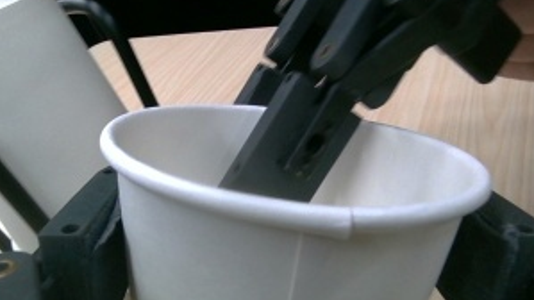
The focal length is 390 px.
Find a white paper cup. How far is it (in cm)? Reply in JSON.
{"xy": [281, 286], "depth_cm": 5.4}
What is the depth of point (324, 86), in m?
0.098
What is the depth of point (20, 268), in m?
0.063
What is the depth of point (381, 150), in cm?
9.6
